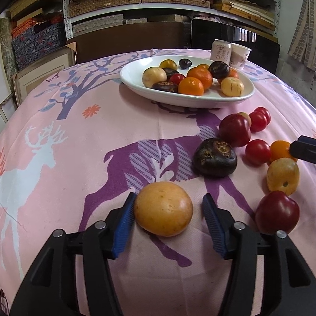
<question>For the log: distance between the point at [255, 141] and the point at [226, 40]? In cm, please. A rough figure will do. Just the number.</question>
<answer>280</answer>
<question>Is the point at [85, 174] set back farther from the camera than the pink tabletop at [80, 136]? Reply YES or NO.</question>
<answer>NO</answer>
<question>How far into the scene is the round yellow fruit at [163, 208], counting from the camera? In cm, please. A rough figure will do. Just the number.</question>
<answer>9</answer>
<question>Distance, the round yellow fruit at [163, 208] to the pink tabletop at [80, 136]? In cm, please. A rough figure will do. Just the number.</question>
<answer>15</answer>
<question>does the point at [64, 129] sit closer to the lens than the point at [143, 237] does
Reply YES or NO.</question>
<answer>NO</answer>
<question>please estimate depth for the point at [255, 141]
In cm, please. A rough figure will do. Just the number.</question>
<answer>14</answer>
<question>Let me know the depth of the point at [226, 40]. In cm, please. A rough figure will do. Just the number.</question>
<answer>178</answer>
<question>Using depth, how far is the point at [225, 49] from the point at [225, 190]? In cm, please. A rough figure will do. Just the number.</question>
<answer>43</answer>
